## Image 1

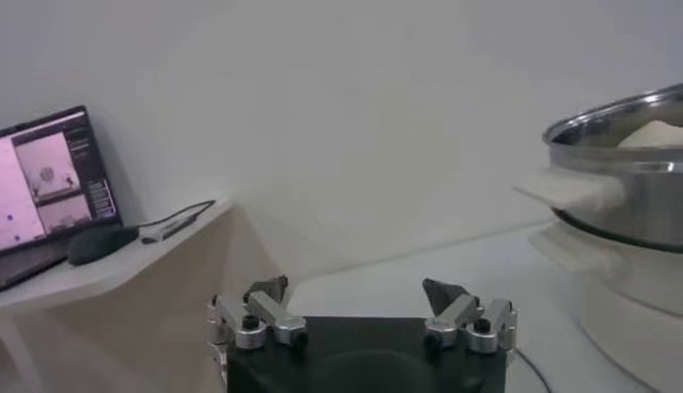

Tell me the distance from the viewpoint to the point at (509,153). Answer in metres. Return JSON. {"result_m": 0.629}
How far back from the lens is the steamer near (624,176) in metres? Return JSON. {"result_m": 0.243}
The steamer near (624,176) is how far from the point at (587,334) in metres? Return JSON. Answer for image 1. {"result_m": 0.199}
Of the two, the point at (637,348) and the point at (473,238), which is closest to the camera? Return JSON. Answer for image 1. {"result": "point at (637,348)"}
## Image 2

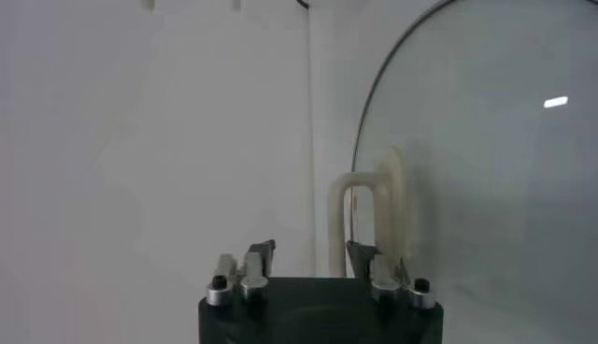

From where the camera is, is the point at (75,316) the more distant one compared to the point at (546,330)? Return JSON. {"result": true}
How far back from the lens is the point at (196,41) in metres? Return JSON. {"result_m": 0.523}
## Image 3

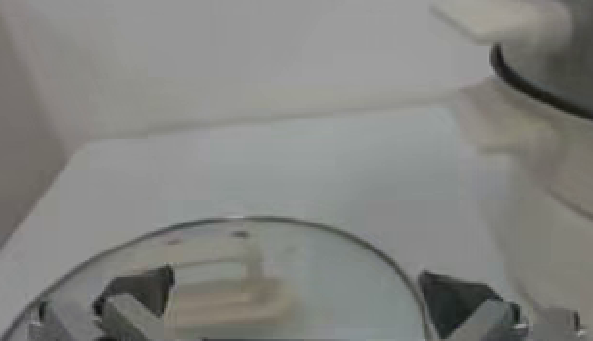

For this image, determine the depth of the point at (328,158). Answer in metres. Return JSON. {"result_m": 0.613}
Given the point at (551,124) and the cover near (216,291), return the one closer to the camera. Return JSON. {"result": "point at (551,124)"}
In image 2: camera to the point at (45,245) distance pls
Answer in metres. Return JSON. {"result_m": 0.488}
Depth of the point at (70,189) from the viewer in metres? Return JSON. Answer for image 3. {"result_m": 0.624}
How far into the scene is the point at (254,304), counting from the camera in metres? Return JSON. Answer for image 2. {"result_m": 0.150}
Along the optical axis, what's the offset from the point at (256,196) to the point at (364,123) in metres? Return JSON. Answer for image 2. {"result_m": -0.225}
